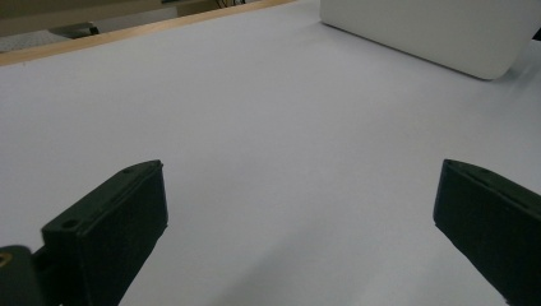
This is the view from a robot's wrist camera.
(1) Point (198, 115) or point (278, 208): which one is farther away from the camera? Tell me briefly.
Solution: Point (198, 115) is the farther one.
(2) Point (118, 221) or point (430, 151): which one is farther away from the camera? Tell me briefly.
Solution: Point (430, 151) is the farther one.
(3) Point (177, 54) or point (377, 237): which one is farther away from the camera? Tell me briefly.
Solution: Point (177, 54) is the farther one.
(4) Not the pixel distance, the real one: how far is point (177, 54) from point (118, 221)? Tell me briefly.
Solution: About 0.309 m.
(5) Based on this photo, what's the distance between point (377, 237) and point (380, 14)? Tell me briefly.
Solution: The distance is about 0.313 m.
(6) please estimate depth for point (380, 14)
Tell me briefly.
Solution: That's 0.357 m.
(7) I'm wondering how far point (198, 115) is from point (430, 151). Tell me briefly.
Solution: Looks like 0.196 m.
